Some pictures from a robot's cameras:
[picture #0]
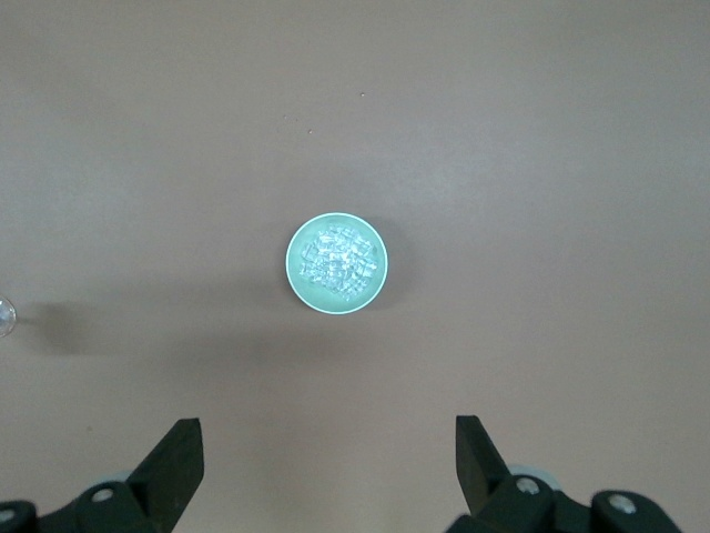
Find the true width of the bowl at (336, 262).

Roughly 0.137 metres

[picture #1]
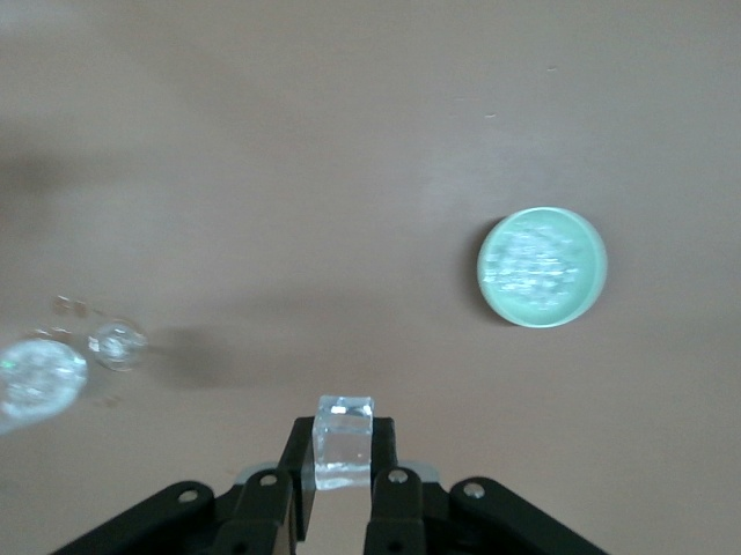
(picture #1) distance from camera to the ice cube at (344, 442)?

Roughly 0.141 metres

